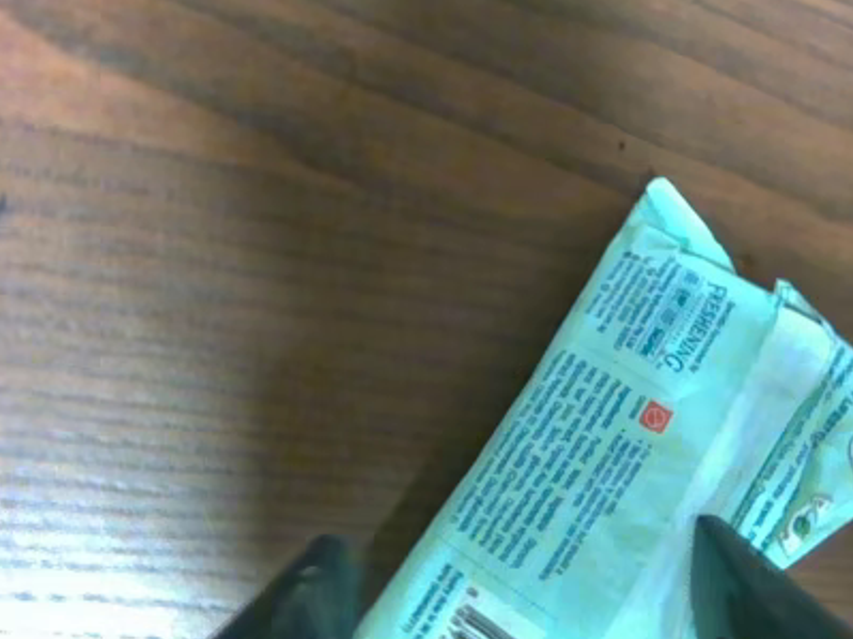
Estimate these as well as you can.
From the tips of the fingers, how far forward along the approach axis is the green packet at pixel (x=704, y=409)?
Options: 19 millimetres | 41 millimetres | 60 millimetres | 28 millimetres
41 millimetres
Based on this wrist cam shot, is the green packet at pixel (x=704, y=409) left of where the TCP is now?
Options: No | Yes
No
